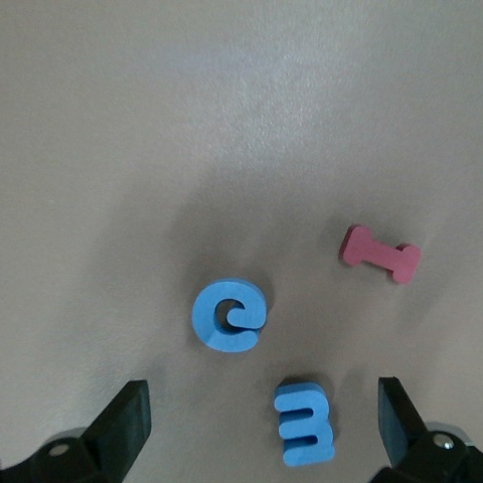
<question>Say how far the tool tip is from the blue letter located at (246, 319). Report lengths in cm. A rough figure will do. Format: JSON</question>
<answer>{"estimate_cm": 3}</answer>
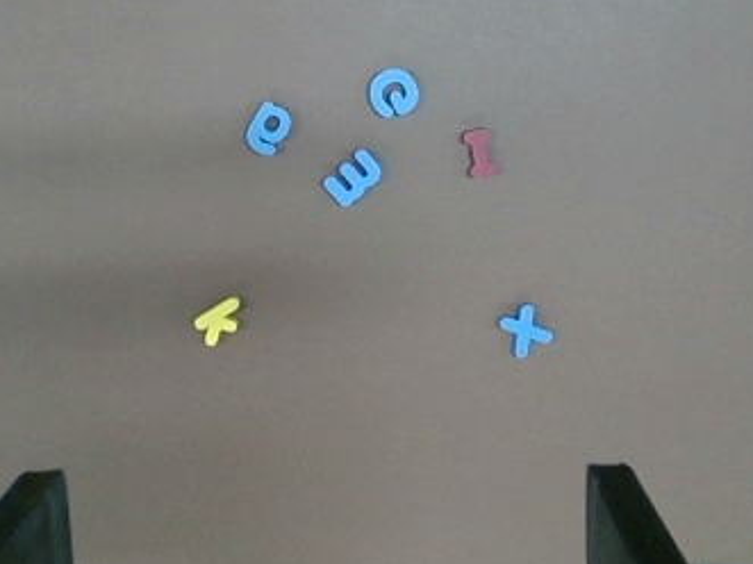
<question>Say how far the tool tip is from the blue letter located at (349, 185). Report lengths in cm. A rough figure will do. Format: JSON</question>
<answer>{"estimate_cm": 42}</answer>
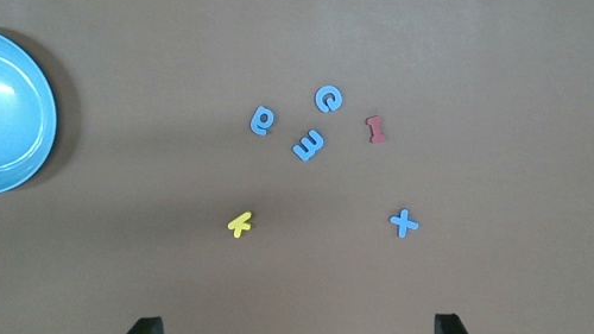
<question>Say how far the tool tip is from the blue letter located at (308, 147). Report lengths in cm. A rough figure will do. Format: JSON</question>
<answer>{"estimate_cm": 41}</answer>
